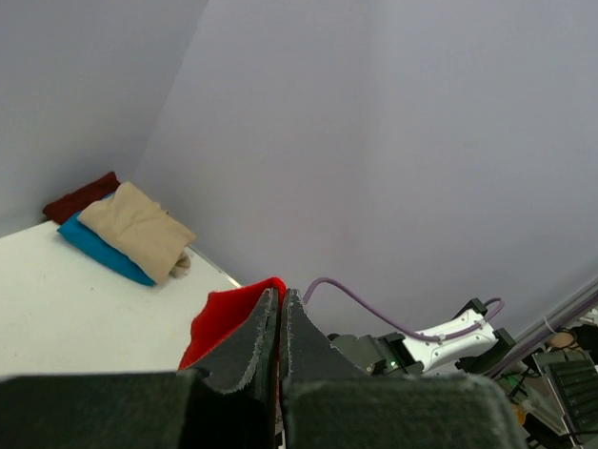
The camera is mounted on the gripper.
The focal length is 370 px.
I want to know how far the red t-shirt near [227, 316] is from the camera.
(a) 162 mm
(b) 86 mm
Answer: (a) 162 mm
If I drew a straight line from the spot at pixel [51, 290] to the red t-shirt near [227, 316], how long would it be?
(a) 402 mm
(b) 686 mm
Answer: (b) 686 mm
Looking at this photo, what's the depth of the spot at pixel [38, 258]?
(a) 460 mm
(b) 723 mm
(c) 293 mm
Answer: (b) 723 mm
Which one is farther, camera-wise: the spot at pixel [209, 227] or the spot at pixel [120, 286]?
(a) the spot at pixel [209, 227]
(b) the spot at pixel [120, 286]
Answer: (a) the spot at pixel [209, 227]
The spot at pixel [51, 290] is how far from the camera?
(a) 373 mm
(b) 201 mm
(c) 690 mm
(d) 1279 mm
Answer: (c) 690 mm
